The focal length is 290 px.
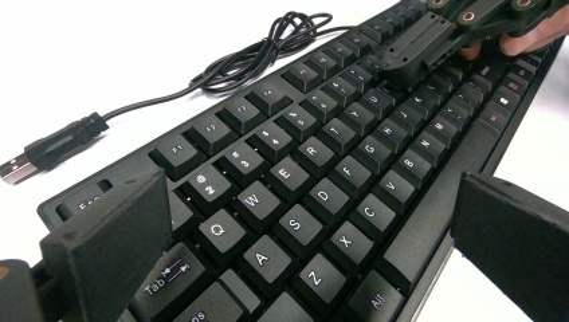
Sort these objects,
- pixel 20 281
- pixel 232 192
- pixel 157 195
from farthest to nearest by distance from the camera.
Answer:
pixel 232 192
pixel 157 195
pixel 20 281

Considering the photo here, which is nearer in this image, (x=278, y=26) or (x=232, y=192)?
(x=232, y=192)

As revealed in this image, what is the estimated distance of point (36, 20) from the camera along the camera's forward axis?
0.642 feet

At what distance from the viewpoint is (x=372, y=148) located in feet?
0.48

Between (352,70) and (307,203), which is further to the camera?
(352,70)

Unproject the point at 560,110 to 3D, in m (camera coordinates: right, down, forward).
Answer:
(0.210, -0.038, 0.220)

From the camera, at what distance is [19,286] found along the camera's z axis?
46 mm

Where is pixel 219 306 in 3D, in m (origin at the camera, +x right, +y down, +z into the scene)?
(-0.021, 0.048, 0.096)

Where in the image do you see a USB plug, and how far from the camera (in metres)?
(16,167), 0.127 metres

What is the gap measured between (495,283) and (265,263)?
0.07 meters

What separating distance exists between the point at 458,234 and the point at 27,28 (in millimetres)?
266

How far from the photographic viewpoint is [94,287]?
57 millimetres

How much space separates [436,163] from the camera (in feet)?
0.49

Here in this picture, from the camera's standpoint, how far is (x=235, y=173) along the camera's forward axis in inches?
4.99

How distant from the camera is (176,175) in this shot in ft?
0.40

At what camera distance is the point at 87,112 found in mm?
158

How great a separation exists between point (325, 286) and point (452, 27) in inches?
6.05

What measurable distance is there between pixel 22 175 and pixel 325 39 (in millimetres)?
210
